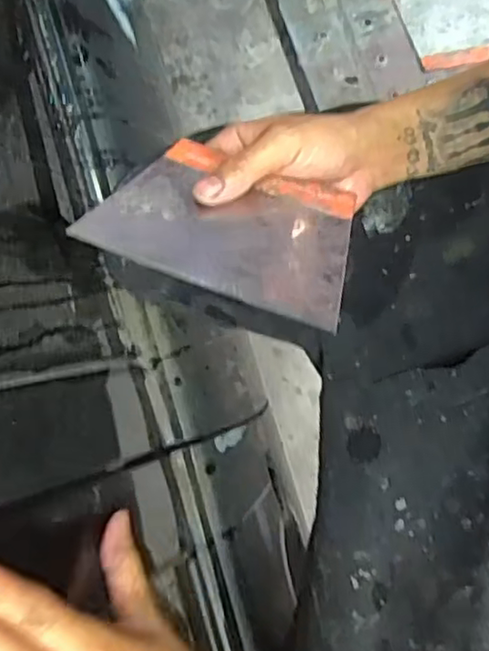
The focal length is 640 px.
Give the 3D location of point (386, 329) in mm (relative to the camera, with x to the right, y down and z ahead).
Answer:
(98, -3, 450)

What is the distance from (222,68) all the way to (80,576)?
1.558 metres

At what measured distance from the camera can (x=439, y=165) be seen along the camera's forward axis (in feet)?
1.336

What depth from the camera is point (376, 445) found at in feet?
1.534

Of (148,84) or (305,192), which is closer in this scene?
(305,192)

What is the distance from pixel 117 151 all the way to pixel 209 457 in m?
0.268

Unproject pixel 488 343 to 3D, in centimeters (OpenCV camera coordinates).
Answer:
(17.2, 0.6, 46.4)

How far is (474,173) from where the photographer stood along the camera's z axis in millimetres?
423

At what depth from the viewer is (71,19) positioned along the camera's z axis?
0.521m

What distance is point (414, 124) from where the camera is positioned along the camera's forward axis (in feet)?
1.272

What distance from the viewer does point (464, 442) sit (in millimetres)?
464

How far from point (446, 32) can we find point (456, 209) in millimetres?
442

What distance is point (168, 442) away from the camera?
0.532 meters

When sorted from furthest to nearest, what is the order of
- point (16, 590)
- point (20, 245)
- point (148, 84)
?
point (148, 84) > point (20, 245) > point (16, 590)

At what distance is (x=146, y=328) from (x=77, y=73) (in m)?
0.225

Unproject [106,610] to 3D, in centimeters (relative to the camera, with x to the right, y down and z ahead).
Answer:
(-7.2, 14.2, 37.2)

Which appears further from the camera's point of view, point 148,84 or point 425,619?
point 148,84

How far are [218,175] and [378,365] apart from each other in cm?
18.8

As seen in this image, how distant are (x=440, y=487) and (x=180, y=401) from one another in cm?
20.5

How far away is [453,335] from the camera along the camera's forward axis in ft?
1.501

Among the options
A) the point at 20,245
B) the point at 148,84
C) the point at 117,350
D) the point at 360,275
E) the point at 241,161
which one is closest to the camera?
the point at 241,161

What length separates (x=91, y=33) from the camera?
54.0cm

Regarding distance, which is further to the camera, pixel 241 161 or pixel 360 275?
pixel 360 275
